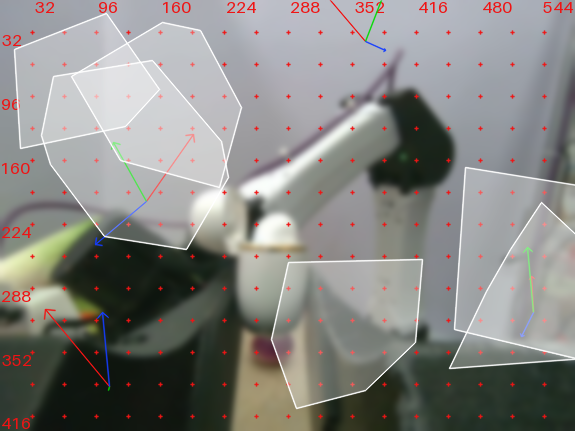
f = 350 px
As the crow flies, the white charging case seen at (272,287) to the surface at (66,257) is 207 mm.
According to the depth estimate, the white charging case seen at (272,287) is 111 mm from the camera.
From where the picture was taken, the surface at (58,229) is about 825 mm away.
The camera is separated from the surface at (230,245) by 134 mm.
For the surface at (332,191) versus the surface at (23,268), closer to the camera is the surface at (332,191).
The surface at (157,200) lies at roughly 908 mm from the camera.
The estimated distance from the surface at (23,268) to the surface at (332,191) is 557 mm.
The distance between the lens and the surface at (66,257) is 248 mm.
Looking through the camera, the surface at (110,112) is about 910 mm away.
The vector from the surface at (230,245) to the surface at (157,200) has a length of 842 mm.
